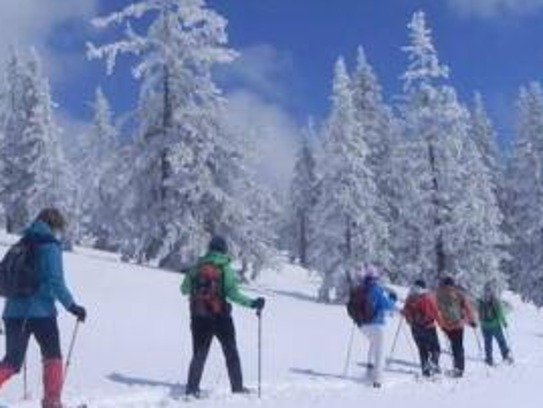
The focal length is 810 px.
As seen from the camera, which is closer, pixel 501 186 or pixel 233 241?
pixel 233 241

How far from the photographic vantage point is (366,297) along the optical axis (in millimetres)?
13931

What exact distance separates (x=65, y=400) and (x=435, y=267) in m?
26.8

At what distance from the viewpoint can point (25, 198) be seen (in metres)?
48.8

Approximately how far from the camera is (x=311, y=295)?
3477cm

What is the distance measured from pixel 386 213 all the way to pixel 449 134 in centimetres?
674

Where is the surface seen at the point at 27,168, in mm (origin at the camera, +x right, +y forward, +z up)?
(-15281, 48966, 2191)

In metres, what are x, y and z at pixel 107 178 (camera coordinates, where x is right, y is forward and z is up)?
(-5.95, 28.88, 0.91)

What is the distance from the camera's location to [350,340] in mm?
17429

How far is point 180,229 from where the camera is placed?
2692cm

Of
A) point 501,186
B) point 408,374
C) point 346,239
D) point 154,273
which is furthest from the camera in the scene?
point 501,186

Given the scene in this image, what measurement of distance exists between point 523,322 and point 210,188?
1554 cm

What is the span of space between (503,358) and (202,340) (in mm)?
11916

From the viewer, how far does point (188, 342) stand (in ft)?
48.0

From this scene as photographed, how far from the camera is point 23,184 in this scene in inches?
1951

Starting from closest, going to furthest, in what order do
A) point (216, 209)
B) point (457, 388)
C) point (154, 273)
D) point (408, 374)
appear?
point (457, 388) → point (408, 374) → point (154, 273) → point (216, 209)

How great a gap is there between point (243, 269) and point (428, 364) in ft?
51.9

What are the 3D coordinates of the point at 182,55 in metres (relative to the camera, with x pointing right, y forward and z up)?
(-3.22, 28.93, 5.38)

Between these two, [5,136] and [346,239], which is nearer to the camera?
[346,239]

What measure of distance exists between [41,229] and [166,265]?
1954 centimetres

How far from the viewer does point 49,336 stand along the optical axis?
26.1 ft

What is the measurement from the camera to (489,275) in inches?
1395

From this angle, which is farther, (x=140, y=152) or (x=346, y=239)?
(x=346, y=239)
